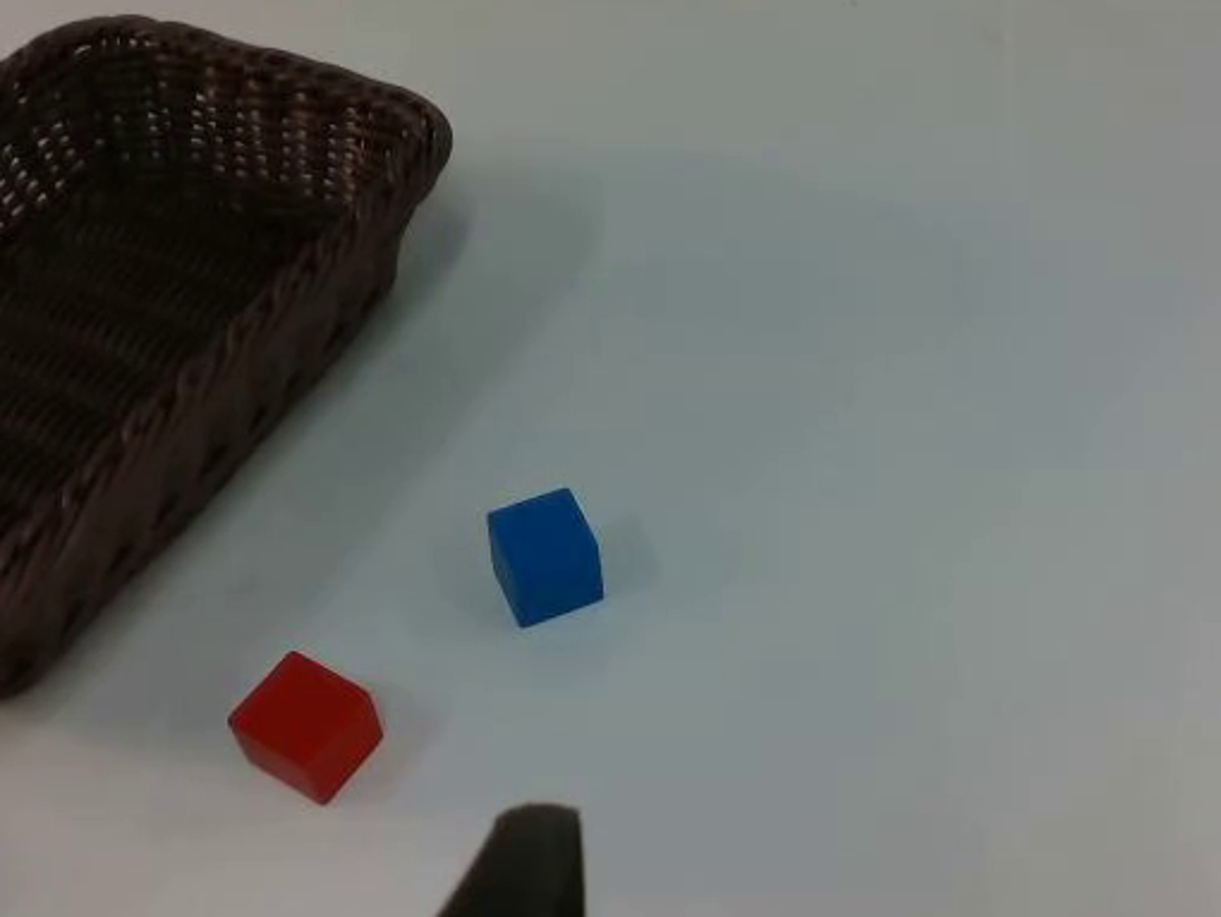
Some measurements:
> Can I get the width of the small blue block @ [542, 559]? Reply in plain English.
The small blue block @ [542, 559] measures 36 millimeters across.
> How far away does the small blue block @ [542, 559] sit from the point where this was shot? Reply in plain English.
The depth of the small blue block @ [542, 559] is 455 millimeters.
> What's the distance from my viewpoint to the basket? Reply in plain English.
The z-distance from the camera to the basket is 560 millimeters.
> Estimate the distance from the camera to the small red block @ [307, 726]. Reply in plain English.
Looking through the camera, the small red block @ [307, 726] is about 422 millimeters away.
